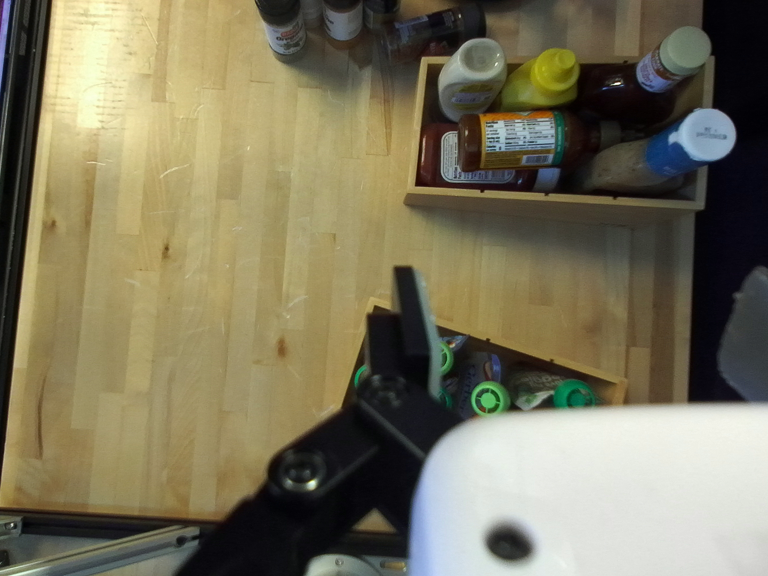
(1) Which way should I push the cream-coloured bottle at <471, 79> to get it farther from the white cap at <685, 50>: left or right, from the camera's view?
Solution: Left
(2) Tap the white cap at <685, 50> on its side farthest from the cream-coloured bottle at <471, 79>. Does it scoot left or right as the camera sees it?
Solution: Left
